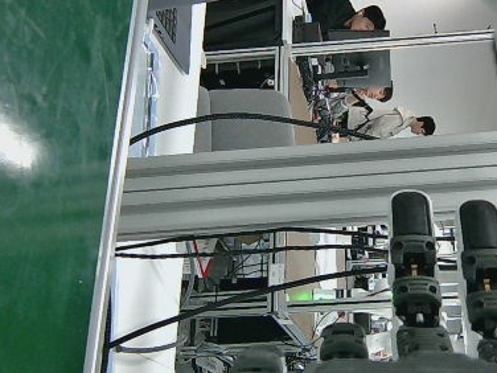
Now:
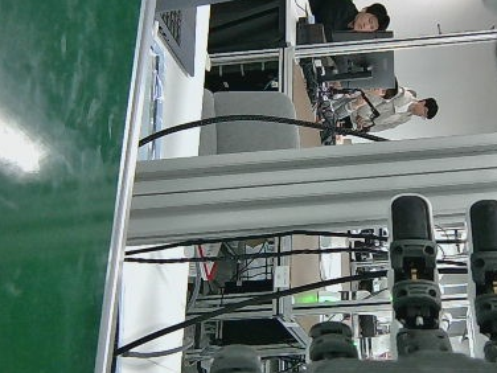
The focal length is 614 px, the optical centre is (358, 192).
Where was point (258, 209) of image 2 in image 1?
[248, 206]
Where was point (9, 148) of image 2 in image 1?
[1, 144]
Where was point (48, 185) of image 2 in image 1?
[39, 181]
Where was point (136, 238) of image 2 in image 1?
[128, 234]
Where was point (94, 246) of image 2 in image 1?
[84, 243]
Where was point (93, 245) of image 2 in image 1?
[83, 241]
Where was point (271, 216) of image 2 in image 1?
[261, 213]
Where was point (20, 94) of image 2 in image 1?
[12, 92]
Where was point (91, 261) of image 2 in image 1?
[81, 257]
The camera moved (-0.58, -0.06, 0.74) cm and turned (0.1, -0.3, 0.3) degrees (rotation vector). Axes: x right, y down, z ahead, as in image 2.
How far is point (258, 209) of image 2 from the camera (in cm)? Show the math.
In image 1: (248, 206)
Lens distortion: small
Corrected for the turn = (248, 206) rotated by (-0.1, 0.3, -0.3) degrees = (251, 208)
Shift in x = 251 - 258 = -7 px, too small to triangulate
Depth: about 45.5 cm
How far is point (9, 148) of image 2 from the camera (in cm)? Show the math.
In image 1: (1, 144)
Lens distortion: small
Corrected for the turn = (1, 144) rotated by (-0.1, 0.3, -0.3) degrees = (5, 147)
Shift in x = 5 - 9 = -4 px, too small to triangulate
Depth: about 22.1 cm
